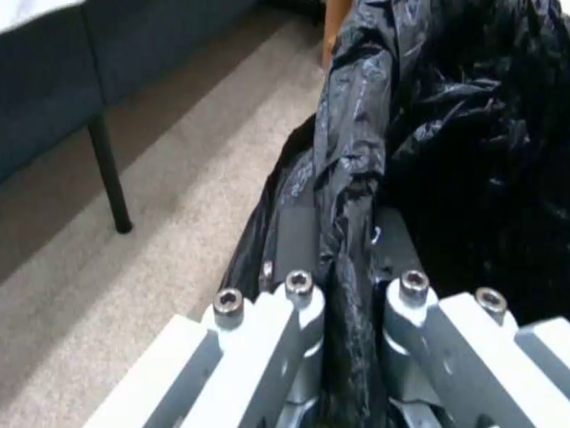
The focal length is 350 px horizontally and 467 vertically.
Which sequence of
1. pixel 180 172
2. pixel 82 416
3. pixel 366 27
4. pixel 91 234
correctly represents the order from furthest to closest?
pixel 180 172 → pixel 91 234 → pixel 82 416 → pixel 366 27

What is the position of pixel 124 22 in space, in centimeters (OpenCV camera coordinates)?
(-23.4, -21.0, 51.9)

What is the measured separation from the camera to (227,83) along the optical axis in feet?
3.295

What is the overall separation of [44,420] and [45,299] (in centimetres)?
15.9

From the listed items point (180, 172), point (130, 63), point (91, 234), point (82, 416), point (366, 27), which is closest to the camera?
point (366, 27)

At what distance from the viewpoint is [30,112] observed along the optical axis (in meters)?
0.433

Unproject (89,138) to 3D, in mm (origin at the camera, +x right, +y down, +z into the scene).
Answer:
(-450, -132, 828)

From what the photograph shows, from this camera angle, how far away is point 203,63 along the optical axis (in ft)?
3.497

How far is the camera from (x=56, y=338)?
53.1cm

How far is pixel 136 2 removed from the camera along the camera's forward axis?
20.80 inches

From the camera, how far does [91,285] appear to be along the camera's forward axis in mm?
589

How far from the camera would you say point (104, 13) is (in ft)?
1.593

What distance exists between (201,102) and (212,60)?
20.2 centimetres

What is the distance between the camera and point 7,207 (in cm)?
68.7

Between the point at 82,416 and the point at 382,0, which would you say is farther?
the point at 82,416

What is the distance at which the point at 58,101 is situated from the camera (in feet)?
1.514

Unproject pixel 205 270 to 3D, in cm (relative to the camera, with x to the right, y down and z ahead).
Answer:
(-13.4, 7.1, 61.1)

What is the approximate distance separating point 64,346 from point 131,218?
0.211 m

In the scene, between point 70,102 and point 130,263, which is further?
point 130,263

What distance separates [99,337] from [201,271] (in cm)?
16.5

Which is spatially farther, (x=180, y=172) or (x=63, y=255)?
(x=180, y=172)

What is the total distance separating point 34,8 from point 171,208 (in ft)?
1.236

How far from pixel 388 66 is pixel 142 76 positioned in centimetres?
54.1
